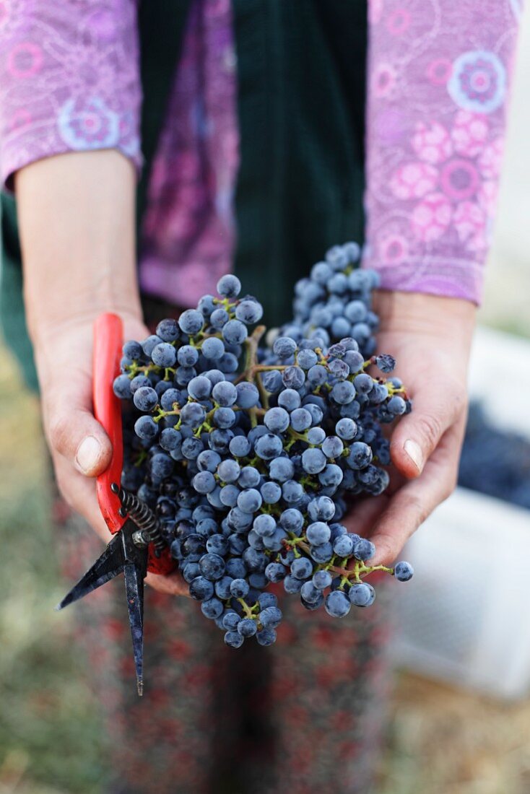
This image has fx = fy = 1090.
Question: Quick one: is the bunch of blue grapes at (263, 446) under 6 centimeters wide?
[A] No [B] Yes
Answer: [A]

Question: Need the bigger of the metal shear blade at (133, 585) and the bunch of blue grapes at (263, 446).
[A] the metal shear blade [B] the bunch of blue grapes
Answer: [B]

Question: What's the depth of the bunch of blue grapes at (263, 446) in this frame?
[A] 16 centimeters [B] 29 centimeters [C] 54 centimeters
Answer: [C]

